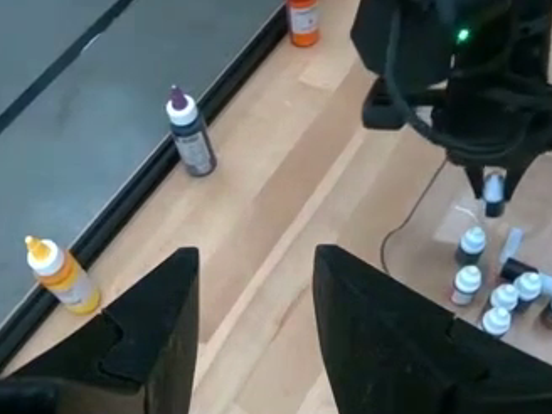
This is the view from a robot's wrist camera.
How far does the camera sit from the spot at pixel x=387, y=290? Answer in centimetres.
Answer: Maybe 9.0 centimetres.
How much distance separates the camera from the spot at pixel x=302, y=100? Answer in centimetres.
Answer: It's 62.0 centimetres away.
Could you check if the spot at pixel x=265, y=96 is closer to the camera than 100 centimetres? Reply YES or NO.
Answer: YES
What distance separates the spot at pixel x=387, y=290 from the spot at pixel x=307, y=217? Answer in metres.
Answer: Best guess: 0.449 metres.
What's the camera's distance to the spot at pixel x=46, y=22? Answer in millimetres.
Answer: 2214 millimetres.
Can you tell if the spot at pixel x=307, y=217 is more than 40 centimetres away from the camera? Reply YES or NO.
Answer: YES
